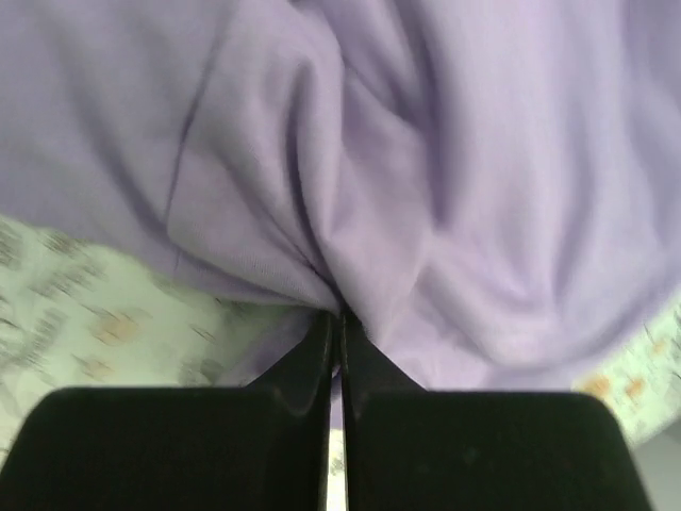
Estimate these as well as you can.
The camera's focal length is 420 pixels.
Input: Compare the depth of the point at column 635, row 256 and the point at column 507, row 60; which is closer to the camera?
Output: Of the two, the point at column 635, row 256 and the point at column 507, row 60, the one nearest the camera is the point at column 507, row 60.
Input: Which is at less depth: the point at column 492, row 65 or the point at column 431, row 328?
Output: In the depth comparison of the point at column 492, row 65 and the point at column 431, row 328, the closer one is the point at column 492, row 65.
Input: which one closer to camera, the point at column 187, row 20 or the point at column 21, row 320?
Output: Between the point at column 187, row 20 and the point at column 21, row 320, the lens is nearest to the point at column 187, row 20.
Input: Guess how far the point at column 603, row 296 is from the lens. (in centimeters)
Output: The scene depth at the point at column 603, row 296 is 20.4 cm.
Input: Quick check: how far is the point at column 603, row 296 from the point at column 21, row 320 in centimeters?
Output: A straight line from the point at column 603, row 296 to the point at column 21, row 320 would be 24.5 cm long.
